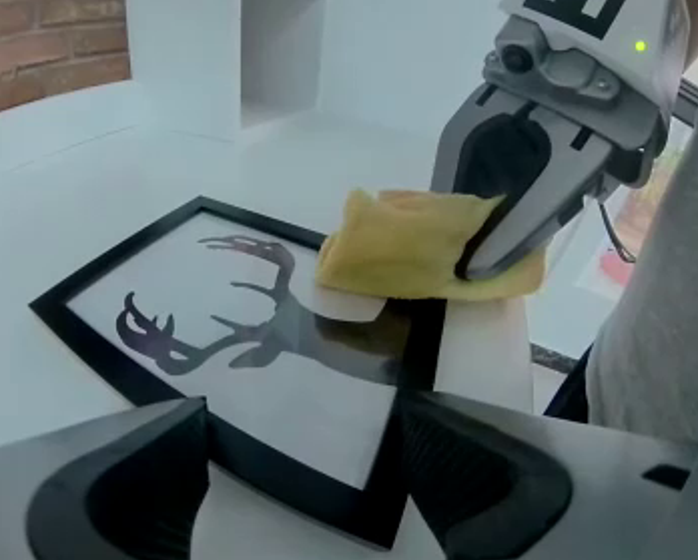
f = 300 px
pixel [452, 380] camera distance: 0.149 metres.
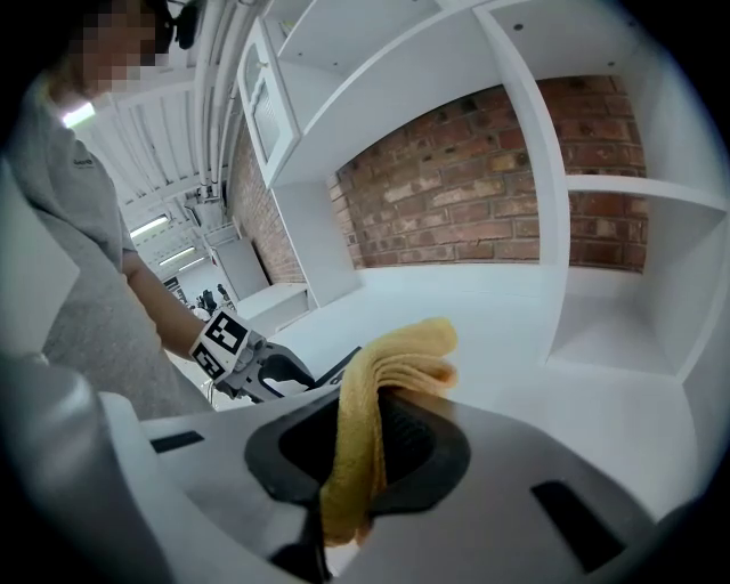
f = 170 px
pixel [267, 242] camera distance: 1.755 metres.
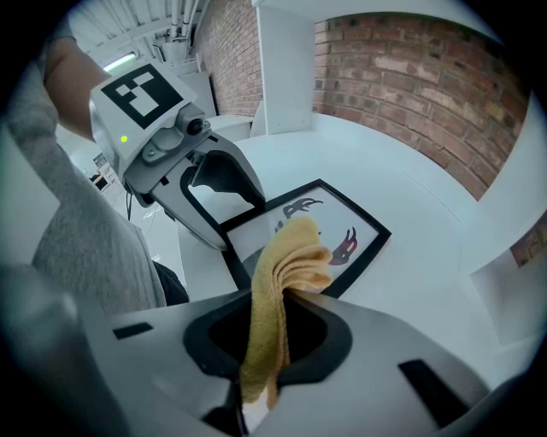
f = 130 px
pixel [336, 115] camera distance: 0.442 metres.
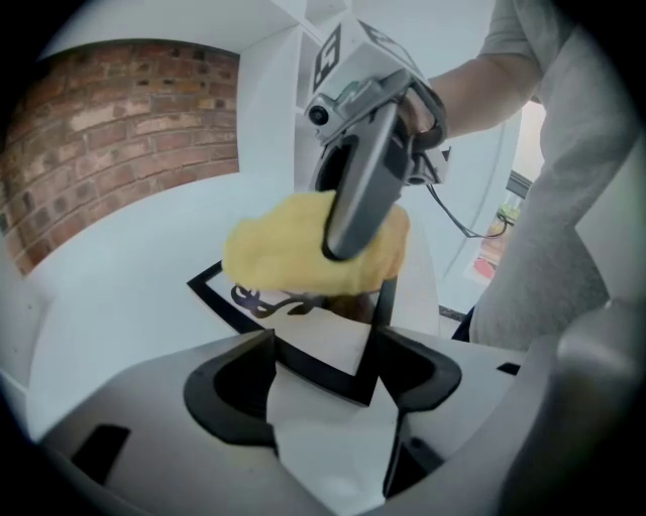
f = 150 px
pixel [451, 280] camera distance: 0.833 metres.
